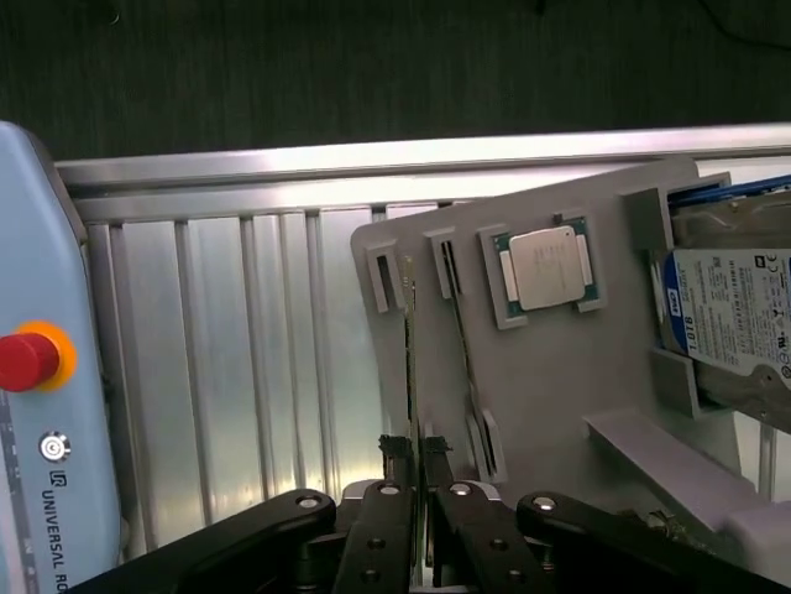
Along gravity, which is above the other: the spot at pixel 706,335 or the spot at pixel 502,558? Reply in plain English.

The one that's higher is the spot at pixel 502,558.

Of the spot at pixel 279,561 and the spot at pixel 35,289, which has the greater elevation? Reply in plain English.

Of the spot at pixel 279,561 and the spot at pixel 35,289, the spot at pixel 279,561 is higher.

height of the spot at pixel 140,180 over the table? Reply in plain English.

The spot at pixel 140,180 is 0.0 centimetres above the table.

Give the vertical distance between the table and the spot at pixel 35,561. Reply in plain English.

Relative to the table, the height of the spot at pixel 35,561 is 3.8 centimetres.

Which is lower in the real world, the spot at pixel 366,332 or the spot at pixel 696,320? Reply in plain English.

Of the spot at pixel 366,332 and the spot at pixel 696,320, the spot at pixel 366,332 is lower.

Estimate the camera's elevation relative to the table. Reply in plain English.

The camera is 29.5 centimetres above the table.

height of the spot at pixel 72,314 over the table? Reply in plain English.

Measured up from the table, the spot at pixel 72,314 is at 4.2 centimetres.

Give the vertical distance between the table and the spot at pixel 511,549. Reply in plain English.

Measured up from the table, the spot at pixel 511,549 is at 21.7 centimetres.

